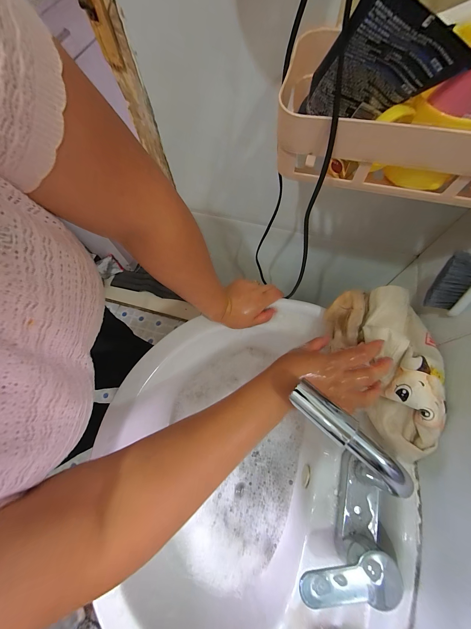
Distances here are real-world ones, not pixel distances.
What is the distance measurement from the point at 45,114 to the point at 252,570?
56.3 cm

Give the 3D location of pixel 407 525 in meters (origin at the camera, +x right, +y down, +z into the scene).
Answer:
(0.200, 0.244, 0.279)

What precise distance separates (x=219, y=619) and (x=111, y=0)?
2.411ft

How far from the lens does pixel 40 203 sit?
6.83 inches

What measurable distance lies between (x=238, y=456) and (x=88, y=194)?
0.262 meters

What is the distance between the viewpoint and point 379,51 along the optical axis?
0.151 metres

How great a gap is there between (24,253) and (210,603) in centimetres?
48.4

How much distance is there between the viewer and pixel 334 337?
0.349 m

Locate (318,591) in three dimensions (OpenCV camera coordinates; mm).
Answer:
(83, 277, 240)

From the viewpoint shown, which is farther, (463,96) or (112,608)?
(112,608)

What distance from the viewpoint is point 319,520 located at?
326mm

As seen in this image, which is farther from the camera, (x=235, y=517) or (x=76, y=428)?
(x=235, y=517)

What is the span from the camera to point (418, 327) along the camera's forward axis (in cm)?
34.0

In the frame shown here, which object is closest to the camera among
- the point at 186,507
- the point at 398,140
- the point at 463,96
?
the point at 463,96

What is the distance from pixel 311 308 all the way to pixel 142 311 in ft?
3.547

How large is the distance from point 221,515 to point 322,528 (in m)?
0.160

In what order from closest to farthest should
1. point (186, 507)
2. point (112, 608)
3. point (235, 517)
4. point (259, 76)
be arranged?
1. point (186, 507)
2. point (259, 76)
3. point (112, 608)
4. point (235, 517)

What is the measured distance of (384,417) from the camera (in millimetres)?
311

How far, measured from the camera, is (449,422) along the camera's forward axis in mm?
284

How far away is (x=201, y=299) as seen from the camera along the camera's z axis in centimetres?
34.8

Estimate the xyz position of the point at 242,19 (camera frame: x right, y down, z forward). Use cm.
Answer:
(0.6, -27.9, 22.7)

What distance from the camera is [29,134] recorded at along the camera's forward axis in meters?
0.132
